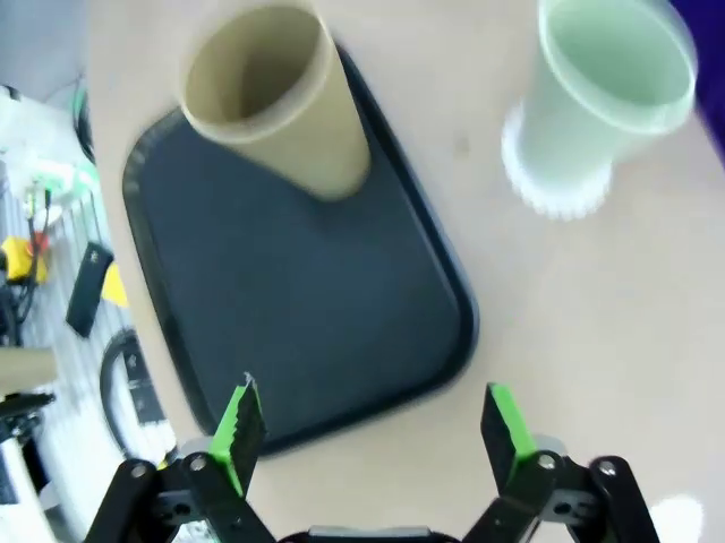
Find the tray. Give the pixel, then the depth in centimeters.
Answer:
(307, 294), 33.3 centimeters

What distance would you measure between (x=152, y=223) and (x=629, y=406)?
0.47 meters

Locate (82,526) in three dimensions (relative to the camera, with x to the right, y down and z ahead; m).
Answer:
(-0.546, 0.465, 0.545)

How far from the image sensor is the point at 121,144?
15.20 inches

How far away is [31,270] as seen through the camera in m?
0.54

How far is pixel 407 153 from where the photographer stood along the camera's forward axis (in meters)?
0.32

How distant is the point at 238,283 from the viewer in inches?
13.63

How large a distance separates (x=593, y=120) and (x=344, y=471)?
312mm

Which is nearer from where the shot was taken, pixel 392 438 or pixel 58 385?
pixel 392 438

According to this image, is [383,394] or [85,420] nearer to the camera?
[383,394]

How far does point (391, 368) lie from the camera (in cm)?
31.6

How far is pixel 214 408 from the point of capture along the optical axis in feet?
1.13

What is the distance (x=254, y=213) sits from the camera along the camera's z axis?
0.34 metres

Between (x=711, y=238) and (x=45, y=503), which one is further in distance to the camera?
(x=45, y=503)

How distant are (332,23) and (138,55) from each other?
0.820 ft

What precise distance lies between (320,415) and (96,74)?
19.79 inches

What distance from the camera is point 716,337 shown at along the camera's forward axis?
0.27 m

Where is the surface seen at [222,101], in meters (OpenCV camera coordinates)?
(-0.089, -0.111, 0.223)
